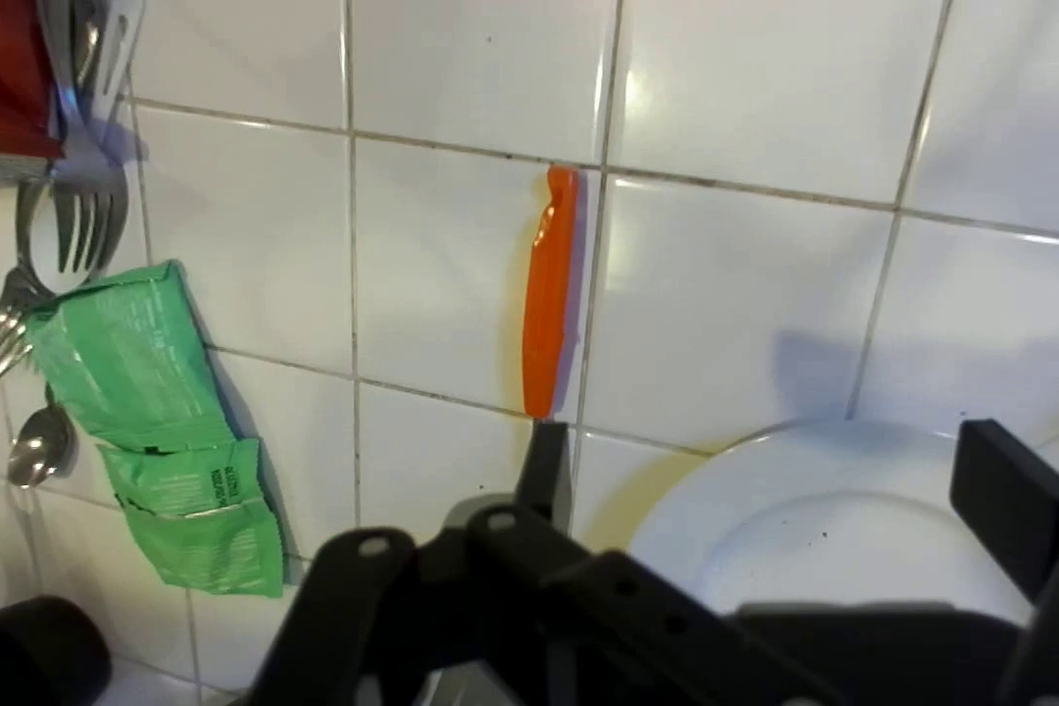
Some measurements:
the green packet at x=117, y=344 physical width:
3.0 inches
